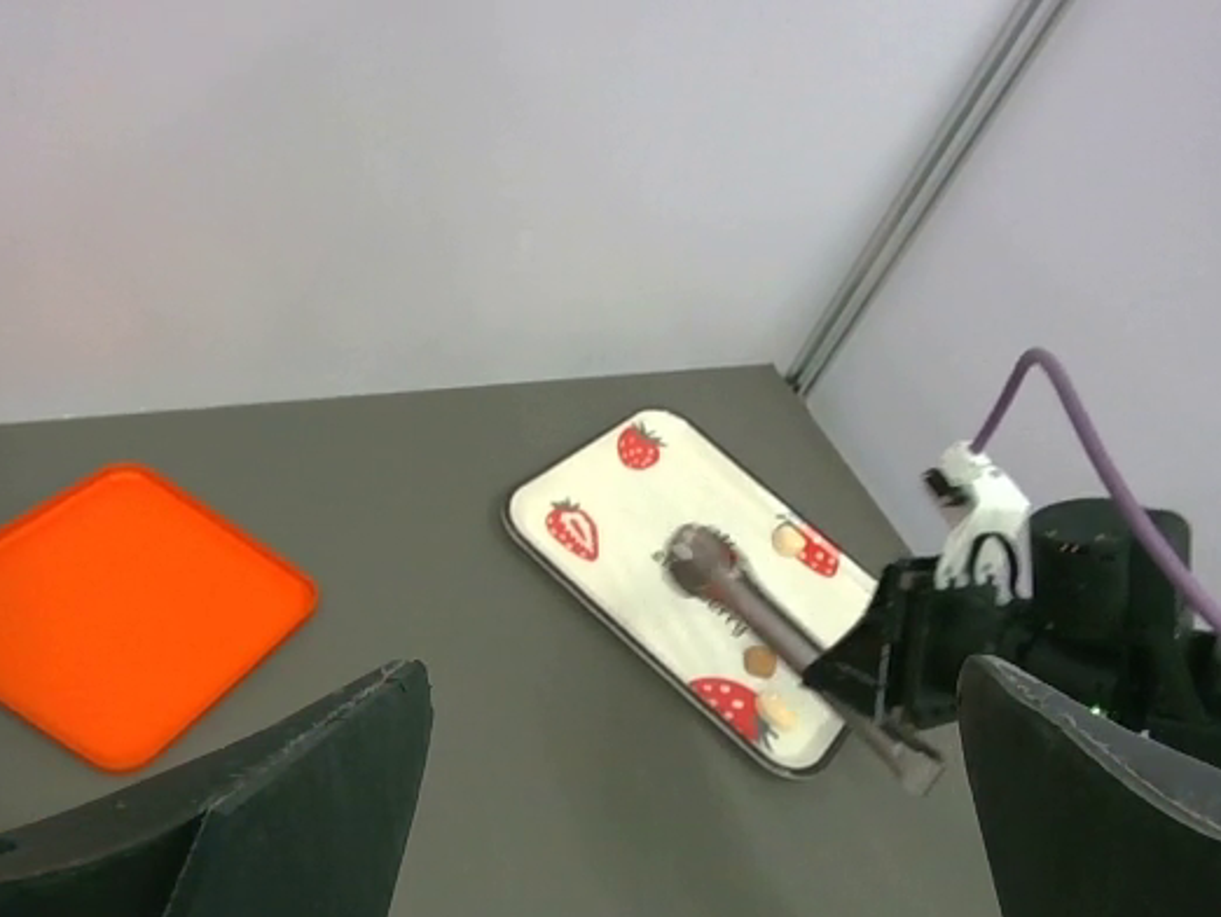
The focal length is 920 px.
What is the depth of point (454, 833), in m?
0.606
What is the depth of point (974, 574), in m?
0.515
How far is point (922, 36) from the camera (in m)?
0.797
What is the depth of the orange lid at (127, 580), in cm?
64.3
